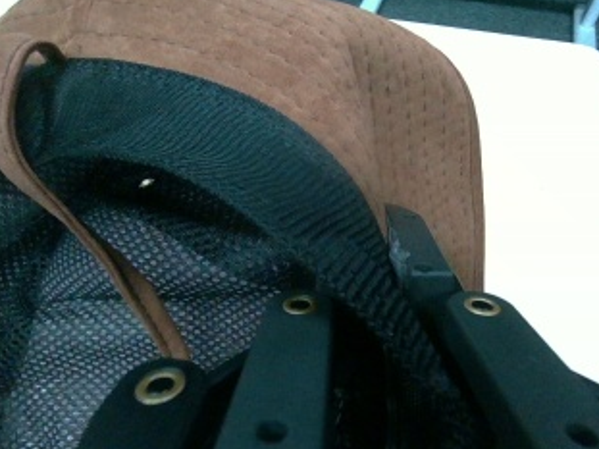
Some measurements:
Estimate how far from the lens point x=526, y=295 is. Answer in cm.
24 cm.

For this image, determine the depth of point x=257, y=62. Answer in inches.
5 in.

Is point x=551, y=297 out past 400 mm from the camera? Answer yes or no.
No.

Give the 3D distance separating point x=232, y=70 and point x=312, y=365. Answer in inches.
3 in.

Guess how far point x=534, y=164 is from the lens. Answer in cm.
29 cm.

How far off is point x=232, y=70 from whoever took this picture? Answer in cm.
12 cm.

